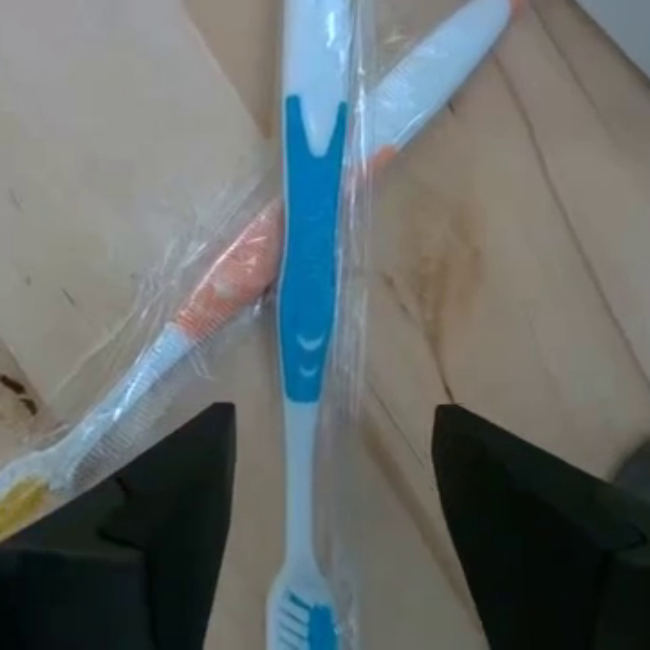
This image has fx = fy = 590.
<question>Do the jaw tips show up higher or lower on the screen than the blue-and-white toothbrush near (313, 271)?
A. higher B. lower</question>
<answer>B</answer>
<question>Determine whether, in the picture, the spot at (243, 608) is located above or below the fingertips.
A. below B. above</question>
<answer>A</answer>
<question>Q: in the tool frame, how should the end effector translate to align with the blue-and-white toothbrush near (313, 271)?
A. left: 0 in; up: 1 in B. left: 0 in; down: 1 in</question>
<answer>A</answer>
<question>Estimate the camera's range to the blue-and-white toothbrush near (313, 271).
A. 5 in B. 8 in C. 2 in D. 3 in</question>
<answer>A</answer>
